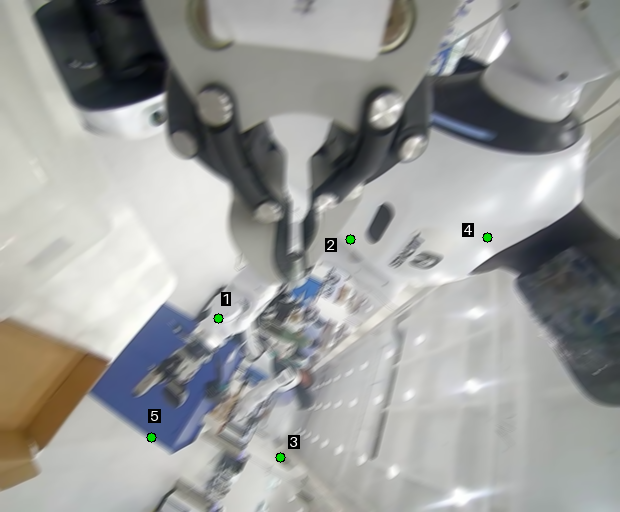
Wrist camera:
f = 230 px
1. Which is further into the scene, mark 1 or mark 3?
mark 3
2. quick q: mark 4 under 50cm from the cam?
Yep.
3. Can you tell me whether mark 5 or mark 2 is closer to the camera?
mark 2
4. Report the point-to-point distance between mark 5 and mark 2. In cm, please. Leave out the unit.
152.4
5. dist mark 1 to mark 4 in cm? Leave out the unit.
52.5
